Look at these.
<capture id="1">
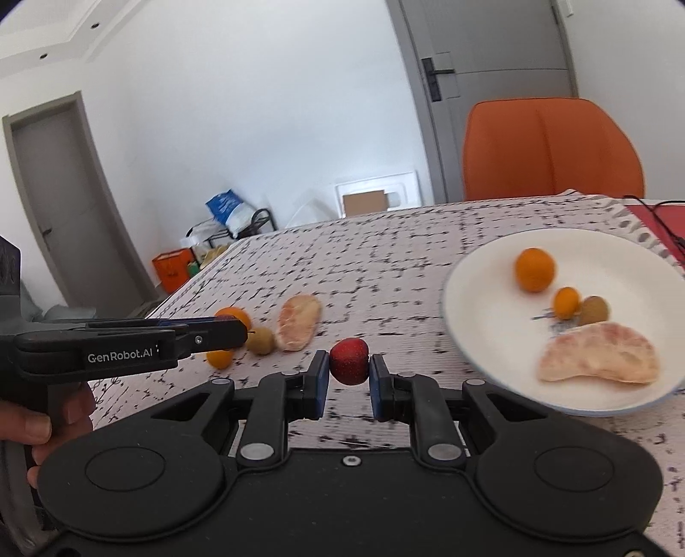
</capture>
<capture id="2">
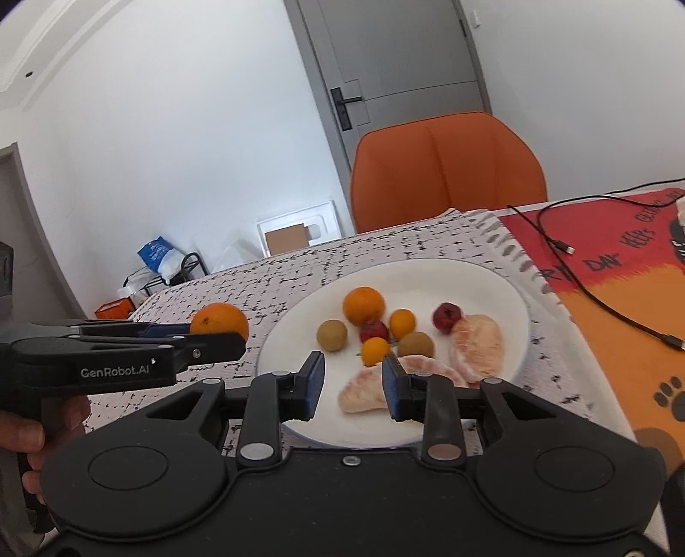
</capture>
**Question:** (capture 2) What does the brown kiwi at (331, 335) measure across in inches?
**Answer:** ~1.1 in

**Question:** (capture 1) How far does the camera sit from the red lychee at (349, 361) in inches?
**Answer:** ~4.9 in

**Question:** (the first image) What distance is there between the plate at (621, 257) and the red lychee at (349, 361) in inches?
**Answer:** ~10.0 in

